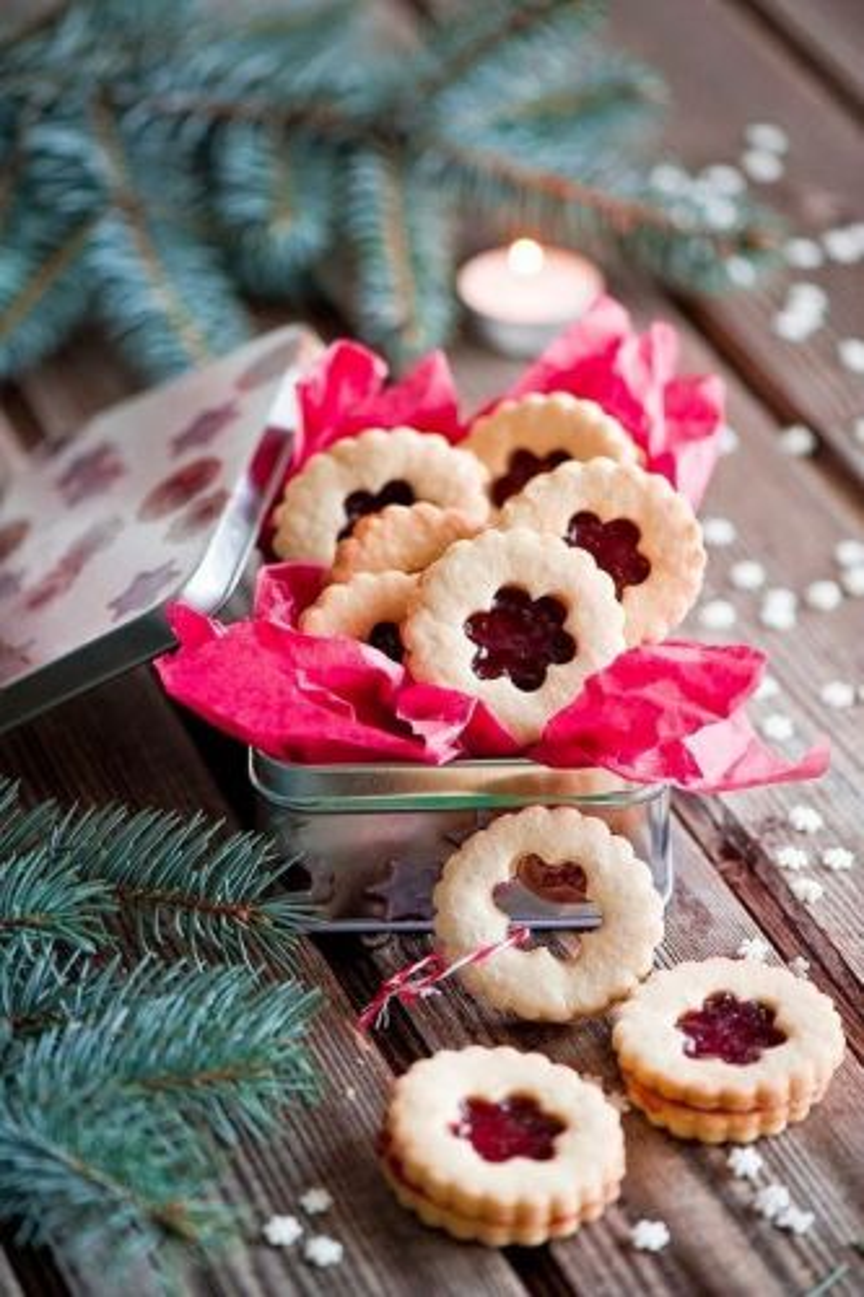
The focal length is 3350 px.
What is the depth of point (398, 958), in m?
0.777
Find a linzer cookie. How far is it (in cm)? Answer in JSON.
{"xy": [502, 1147], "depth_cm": 70.3}
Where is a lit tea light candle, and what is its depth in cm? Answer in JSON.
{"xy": [525, 294], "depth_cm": 101.0}
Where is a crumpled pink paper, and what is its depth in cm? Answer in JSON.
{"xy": [452, 725], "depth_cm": 74.6}
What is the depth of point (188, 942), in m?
0.774
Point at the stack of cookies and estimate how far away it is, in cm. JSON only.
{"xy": [496, 553], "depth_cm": 76.9}
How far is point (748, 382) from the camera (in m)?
0.998
